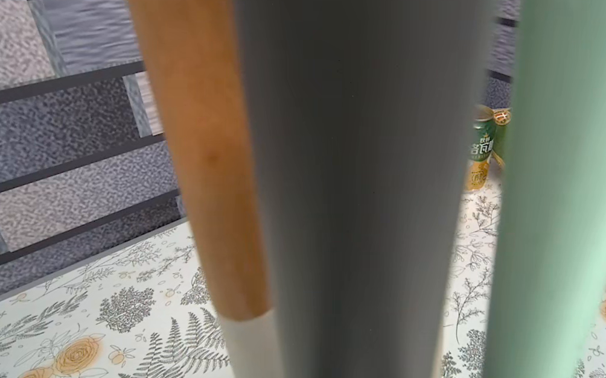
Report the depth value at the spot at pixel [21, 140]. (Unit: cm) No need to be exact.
50 cm

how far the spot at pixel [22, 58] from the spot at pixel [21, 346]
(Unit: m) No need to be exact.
0.28 m

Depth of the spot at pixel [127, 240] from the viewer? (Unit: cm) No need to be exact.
62 cm

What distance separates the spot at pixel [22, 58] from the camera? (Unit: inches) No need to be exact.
18 in

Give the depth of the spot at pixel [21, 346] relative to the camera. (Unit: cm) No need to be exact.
46 cm

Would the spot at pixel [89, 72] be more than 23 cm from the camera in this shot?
yes

